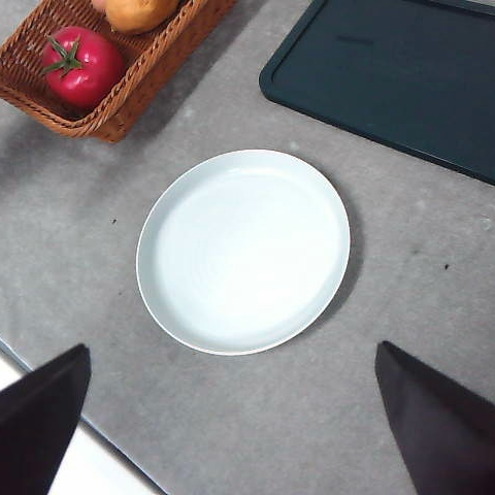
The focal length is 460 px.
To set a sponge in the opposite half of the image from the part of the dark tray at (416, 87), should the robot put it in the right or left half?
Left.

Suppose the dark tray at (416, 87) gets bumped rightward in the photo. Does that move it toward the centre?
No.

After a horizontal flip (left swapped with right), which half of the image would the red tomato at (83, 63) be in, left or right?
Right.

